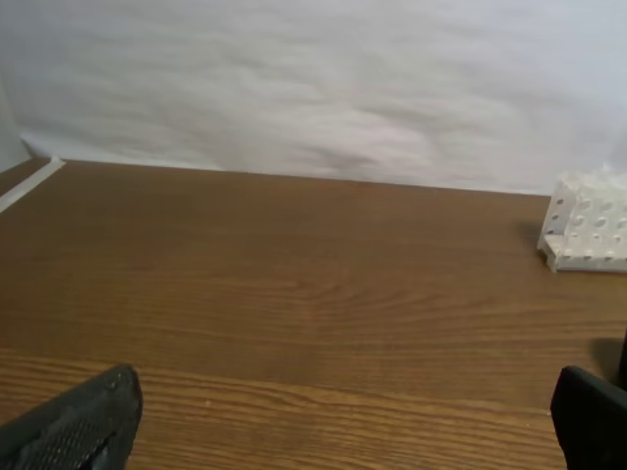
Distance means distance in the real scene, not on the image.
A straight line from pixel (136,109) to pixel (489,234) would be 21 inches long.
Relative to the camera, pixel (480,142) sits at a depth of 23 inches.
A string stretched from pixel (122,208) to pixel (325,358) would measure 14 inches.
The distance from the camera to pixel (384,45) is 21 inches.
The distance from the camera to pixel (122,208) comes out to 22 inches.
Comparing pixel (136,109) with pixel (397,60), the object at greater depth is pixel (136,109).
Pixel (489,234) and pixel (325,358) differ in depth, and the closer of them is pixel (325,358).
The distance of pixel (384,45) from pixel (480,142) is about 7 inches.
